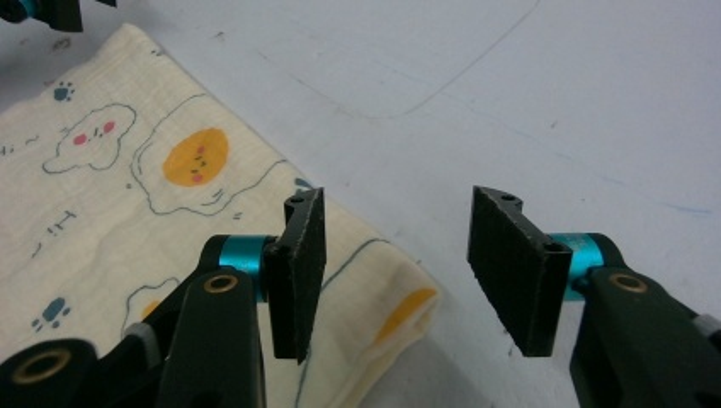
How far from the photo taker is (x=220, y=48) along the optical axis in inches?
9.93

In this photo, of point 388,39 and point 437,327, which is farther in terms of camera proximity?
point 388,39

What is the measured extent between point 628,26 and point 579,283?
0.179m

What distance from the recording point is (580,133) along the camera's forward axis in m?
0.156

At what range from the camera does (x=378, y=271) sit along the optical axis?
4.44 inches

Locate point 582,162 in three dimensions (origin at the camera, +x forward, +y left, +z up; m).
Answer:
(0.148, -0.090, 0.017)

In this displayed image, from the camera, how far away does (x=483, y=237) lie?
0.309 feet

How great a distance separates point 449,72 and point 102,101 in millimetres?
225

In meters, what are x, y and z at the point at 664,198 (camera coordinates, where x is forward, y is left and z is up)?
(0.133, -0.111, 0.002)

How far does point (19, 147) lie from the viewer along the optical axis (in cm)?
23.6

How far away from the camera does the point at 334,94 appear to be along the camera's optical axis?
201 millimetres

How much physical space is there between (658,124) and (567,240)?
116mm

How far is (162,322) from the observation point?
64 mm

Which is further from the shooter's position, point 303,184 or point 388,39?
point 388,39

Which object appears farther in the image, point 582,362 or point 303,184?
point 303,184

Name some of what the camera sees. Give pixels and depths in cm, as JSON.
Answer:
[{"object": "cloth", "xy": [128, 211], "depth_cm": 18.4}]

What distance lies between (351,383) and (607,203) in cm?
11.3

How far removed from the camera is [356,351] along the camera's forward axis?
0.397 ft
